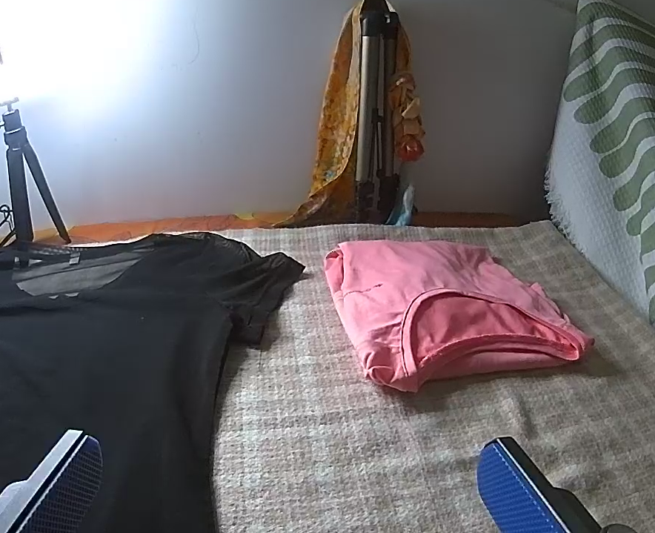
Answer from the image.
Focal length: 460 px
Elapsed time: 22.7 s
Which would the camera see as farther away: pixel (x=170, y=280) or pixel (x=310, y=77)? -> Pixel (x=310, y=77), by depth.
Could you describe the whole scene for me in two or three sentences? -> Clothes are laid out on a beige checked cover, with one garment spread flat on the left and another folded on the right. Behind them is a plain pale wall with a bright glow at the upper left, and tripods and patterned fabrics stand or hang around the edges. Two gripper fingers reach in from the bottom.
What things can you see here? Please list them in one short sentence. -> I can see a black shirt, a folded pink shirt, tripods, a yellow patterned cloth, a green and white fabric, a checked blanket and two blue gripper fingers.
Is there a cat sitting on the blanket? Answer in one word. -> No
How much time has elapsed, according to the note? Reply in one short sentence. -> The elapsed time is 22.7 s.
